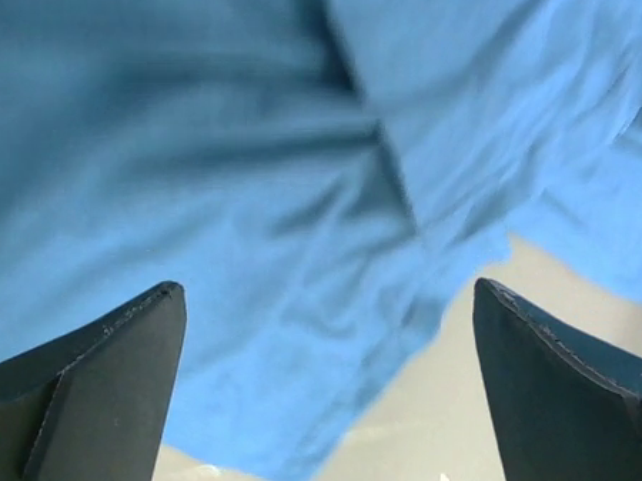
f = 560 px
1. Measure the spot at pixel (607, 67) to the spot at pixel (163, 293), straight line. In centimeters, please. Reply in plain English.
Looks like 24.3 centimetres.
2. What's the distance from my viewpoint to the spot at pixel (358, 464) (centimeters)? Reply in plain English.
I'd say 32.2 centimetres.
3. Guess how far the spot at pixel (197, 22) is from the lens. In centimeters, please. Reply in plain English.
It's about 17.2 centimetres away.
4. How far away from the viewer does the spot at pixel (163, 293) sit (centimeters)? Reply in plain English.
Around 13.3 centimetres.
5. What's the camera's distance to the spot at pixel (607, 67) (centimeters)? Reply in plain English.
Roughly 26.7 centimetres from the viewpoint.
